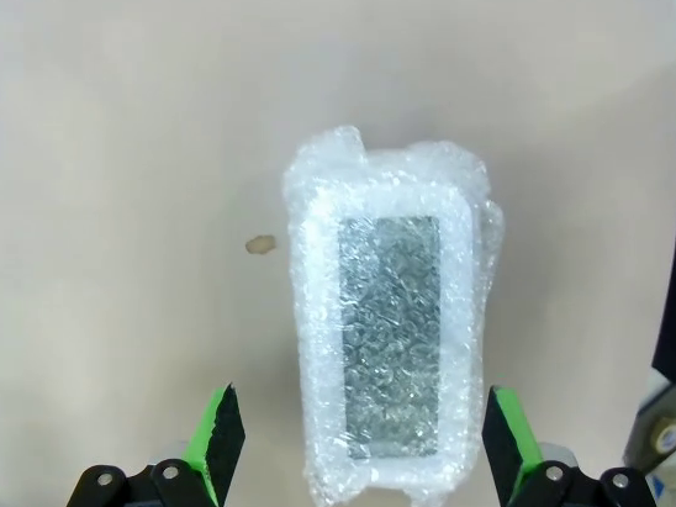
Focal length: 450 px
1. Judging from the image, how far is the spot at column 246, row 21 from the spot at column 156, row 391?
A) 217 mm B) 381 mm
A)
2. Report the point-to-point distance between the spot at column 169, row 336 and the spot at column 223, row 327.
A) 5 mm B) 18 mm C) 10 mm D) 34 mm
D)
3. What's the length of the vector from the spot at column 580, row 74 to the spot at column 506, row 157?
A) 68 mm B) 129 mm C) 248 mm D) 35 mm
A)
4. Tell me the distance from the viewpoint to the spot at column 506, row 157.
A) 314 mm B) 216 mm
B)
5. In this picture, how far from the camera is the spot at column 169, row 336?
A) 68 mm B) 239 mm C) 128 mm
B)
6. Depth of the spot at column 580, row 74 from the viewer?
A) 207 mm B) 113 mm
A)
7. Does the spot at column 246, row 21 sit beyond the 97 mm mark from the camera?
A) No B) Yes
B)
